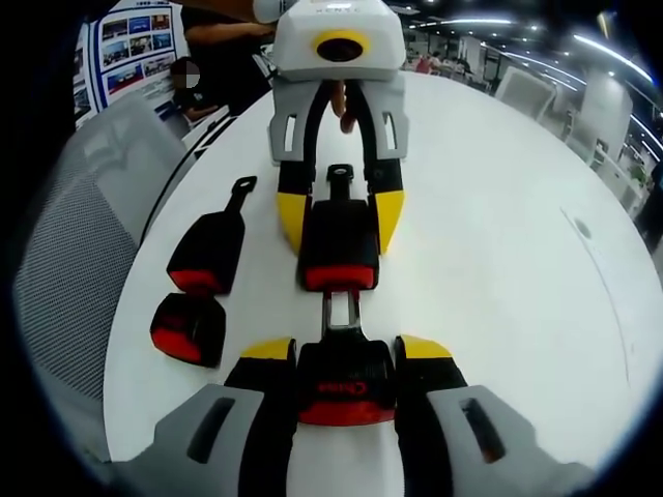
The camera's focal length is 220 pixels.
What's farther from the viewpoint: point column 508, row 177 or point column 404, row 127?
point column 508, row 177

Along the viewing direction, how far away is point column 412, row 151? No need to be exact.
11 inches

Can you tell me whether point column 287, row 250 or point column 257, row 188 is closer to the camera?
point column 287, row 250

Depth reading at point column 285, row 297? No need to be exact.
6 inches

Camera-to-point column 421, row 185 range? No need to be exact.
9 inches

Calculate the distance from point column 421, row 185 to point column 404, row 127. No need to be exact.
4 inches

